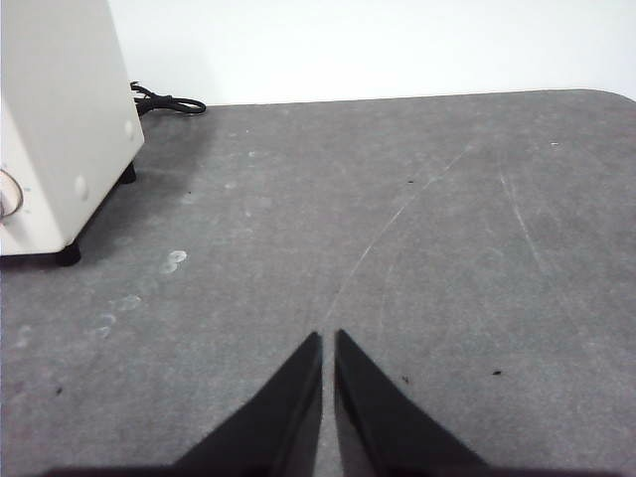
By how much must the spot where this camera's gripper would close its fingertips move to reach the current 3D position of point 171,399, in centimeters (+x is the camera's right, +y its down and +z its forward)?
(-8.6, 6.0, 12.4)

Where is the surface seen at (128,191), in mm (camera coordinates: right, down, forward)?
(-200, -46, 455)

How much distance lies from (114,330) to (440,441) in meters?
0.271

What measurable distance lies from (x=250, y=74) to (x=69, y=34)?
350mm

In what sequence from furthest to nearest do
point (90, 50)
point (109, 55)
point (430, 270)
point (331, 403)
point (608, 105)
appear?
point (608, 105), point (109, 55), point (90, 50), point (430, 270), point (331, 403)

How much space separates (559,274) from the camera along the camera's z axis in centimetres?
32.7

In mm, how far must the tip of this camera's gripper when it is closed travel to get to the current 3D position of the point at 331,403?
133

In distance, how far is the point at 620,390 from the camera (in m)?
0.244

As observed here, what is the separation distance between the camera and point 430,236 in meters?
0.373

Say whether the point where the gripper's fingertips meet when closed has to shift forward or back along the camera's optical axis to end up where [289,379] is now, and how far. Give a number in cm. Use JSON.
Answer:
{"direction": "back", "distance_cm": 3.0}

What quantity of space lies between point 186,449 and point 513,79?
673mm

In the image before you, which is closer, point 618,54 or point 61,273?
point 61,273

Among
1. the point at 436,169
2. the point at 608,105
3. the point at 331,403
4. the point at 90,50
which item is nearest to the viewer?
the point at 331,403

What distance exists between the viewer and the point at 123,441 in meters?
0.227

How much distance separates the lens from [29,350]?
0.279m

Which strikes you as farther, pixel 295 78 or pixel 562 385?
pixel 295 78

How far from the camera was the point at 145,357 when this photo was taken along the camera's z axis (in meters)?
0.273

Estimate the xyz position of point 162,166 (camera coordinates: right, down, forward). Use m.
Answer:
(-0.183, -0.079, 0.504)

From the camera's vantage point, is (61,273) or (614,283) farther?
(61,273)

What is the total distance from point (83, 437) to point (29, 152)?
17.6 cm

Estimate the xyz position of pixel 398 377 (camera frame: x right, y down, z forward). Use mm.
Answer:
(41, 80, 255)

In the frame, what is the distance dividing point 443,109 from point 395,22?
139 millimetres

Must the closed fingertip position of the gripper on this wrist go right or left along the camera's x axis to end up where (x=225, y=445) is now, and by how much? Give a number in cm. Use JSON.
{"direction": "left", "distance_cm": 1.7}

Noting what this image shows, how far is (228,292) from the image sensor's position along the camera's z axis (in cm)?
32.1

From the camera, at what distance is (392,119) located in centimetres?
61.5

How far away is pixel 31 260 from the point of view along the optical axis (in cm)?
35.8

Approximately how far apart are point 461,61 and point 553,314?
1.588 feet
